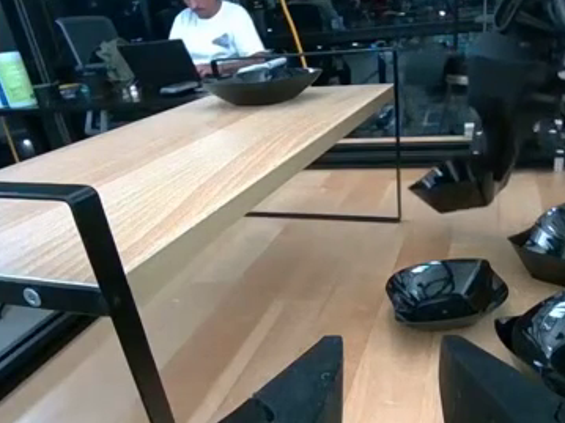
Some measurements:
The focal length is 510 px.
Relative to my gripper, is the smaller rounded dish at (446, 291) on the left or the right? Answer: Right
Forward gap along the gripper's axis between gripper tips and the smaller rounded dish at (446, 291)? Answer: 10.0 in
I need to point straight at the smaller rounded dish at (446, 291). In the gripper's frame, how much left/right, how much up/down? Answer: Right by 2.4 in and down by 3.5 in
